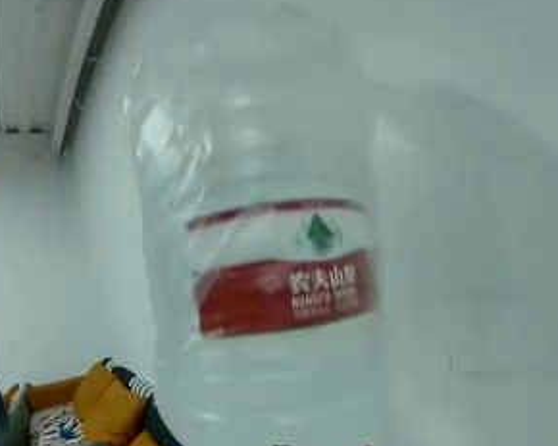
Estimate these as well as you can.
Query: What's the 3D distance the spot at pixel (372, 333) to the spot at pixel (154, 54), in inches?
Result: 13.9
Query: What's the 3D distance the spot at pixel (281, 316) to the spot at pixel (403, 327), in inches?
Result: 12.8
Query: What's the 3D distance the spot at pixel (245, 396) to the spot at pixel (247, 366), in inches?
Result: 1.2
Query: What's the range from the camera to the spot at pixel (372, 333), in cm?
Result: 26.9
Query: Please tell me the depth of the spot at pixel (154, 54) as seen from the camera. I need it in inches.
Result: 11.2
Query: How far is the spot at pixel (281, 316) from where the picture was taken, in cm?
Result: 22.2
